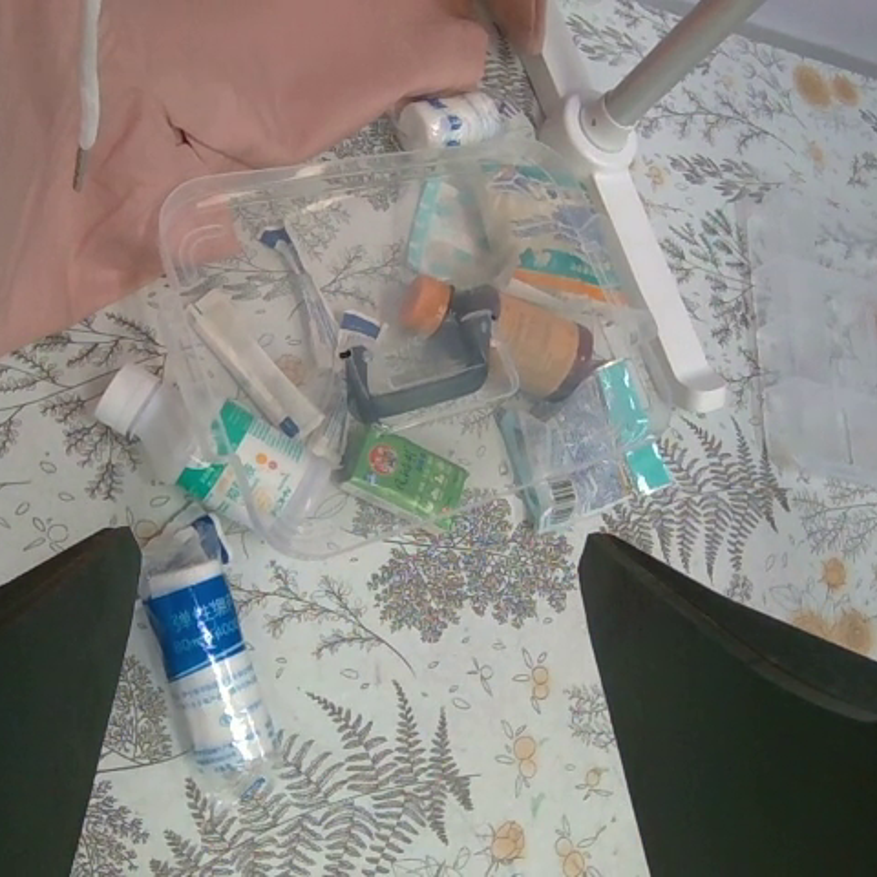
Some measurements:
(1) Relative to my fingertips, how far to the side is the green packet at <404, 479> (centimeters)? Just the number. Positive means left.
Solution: -1.7
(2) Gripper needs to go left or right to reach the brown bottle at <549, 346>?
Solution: right
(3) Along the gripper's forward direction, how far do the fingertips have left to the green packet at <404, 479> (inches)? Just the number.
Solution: 6.0
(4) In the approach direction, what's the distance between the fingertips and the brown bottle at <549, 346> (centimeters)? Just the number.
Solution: 21.9
